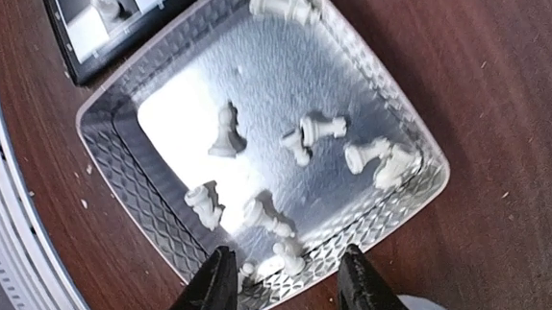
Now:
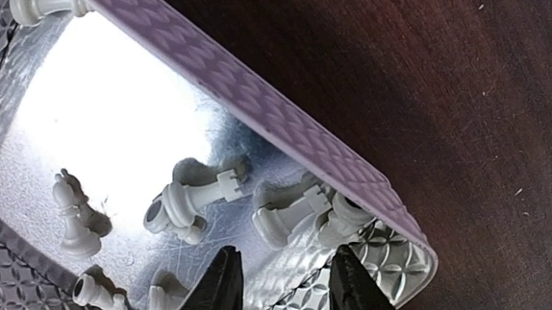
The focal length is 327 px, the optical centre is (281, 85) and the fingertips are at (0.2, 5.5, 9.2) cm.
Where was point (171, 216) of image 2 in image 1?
[306, 133]
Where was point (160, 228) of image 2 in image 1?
[289, 144]
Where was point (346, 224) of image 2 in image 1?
[397, 164]
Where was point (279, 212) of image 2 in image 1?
[362, 150]
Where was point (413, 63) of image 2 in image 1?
[442, 87]
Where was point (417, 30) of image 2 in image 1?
[447, 69]
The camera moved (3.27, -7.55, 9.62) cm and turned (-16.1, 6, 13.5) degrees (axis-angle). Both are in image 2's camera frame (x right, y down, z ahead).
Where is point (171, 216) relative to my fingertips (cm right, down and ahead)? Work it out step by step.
Same point in image 1: (306, 133)
Lens distortion: large, but it has little effect on this depth
Without the rotation = (306, 133) rotated by (16.1, -6, -13.5) degrees = (271, 38)
Shift in y = 38 - 216 = -178 px
Pixels from centre = 38 - 85 = -47 px
Depth = (focal length × move down - pixels from centre × move ahead) / shift = (327 × (-7.55) - (-47) × 9.62) / (-178) = (-2468.85 - (-452.14)) / (-178) = -2016.71 / (-178) = 11.3 cm
Right of the camera ≈ -4.2 cm
Down from the camera ≈ 5.0 cm
From the fingertips = (right, down, depth) - fingertips = (-4.2, 5.0, 11.3) - (0.2, 5.5, 9.2) = (-4.4, -0.5, 2.1) cm
Between the fingers? no
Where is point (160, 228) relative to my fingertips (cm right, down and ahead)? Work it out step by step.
Same point in image 1: (289, 144)
Lens distortion: too large to triangulate
Estimated depth ≈ 10.8 cm
Right of the camera ≈ -4.5 cm
Down from the camera ≈ 5.3 cm
From the fingertips = (right, down, depth) - fingertips = (-4.5, 5.3, 10.8) - (0.2, 5.5, 9.2) = (-4.7, -0.2, 1.6) cm
Between the fingers? maybe
